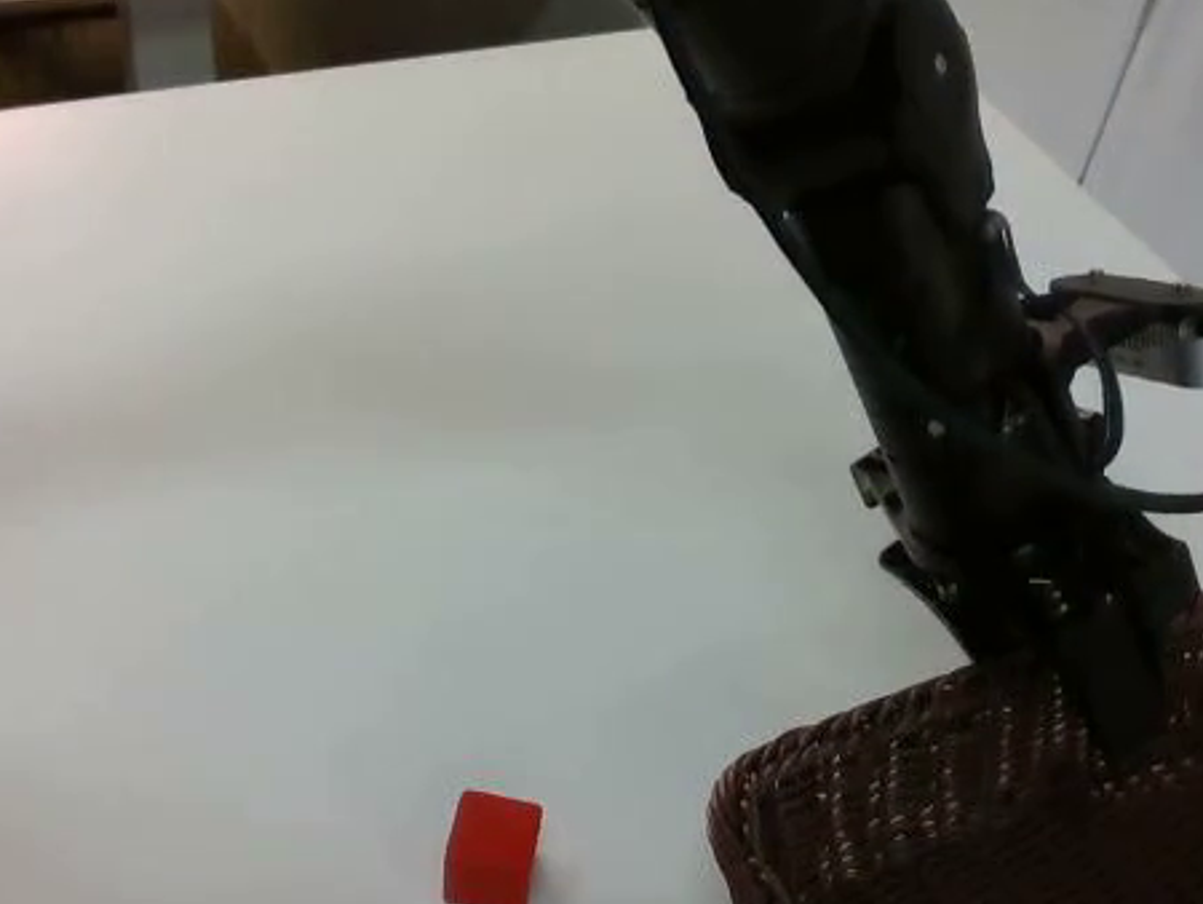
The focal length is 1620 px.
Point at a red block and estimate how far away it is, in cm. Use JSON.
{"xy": [495, 830], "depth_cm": 56.8}
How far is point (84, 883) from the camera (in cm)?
56.2
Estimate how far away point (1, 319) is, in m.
0.739
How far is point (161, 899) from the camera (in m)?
0.563
